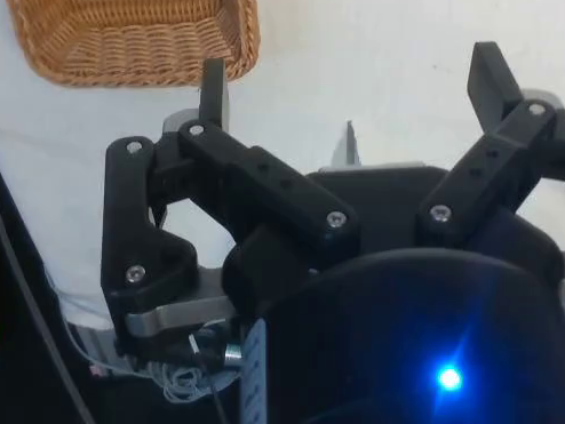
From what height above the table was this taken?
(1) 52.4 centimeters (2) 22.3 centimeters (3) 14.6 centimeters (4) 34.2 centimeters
1
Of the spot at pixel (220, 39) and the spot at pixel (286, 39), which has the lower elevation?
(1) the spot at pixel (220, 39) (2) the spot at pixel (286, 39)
2
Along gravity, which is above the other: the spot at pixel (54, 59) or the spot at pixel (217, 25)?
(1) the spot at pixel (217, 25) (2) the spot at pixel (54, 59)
2
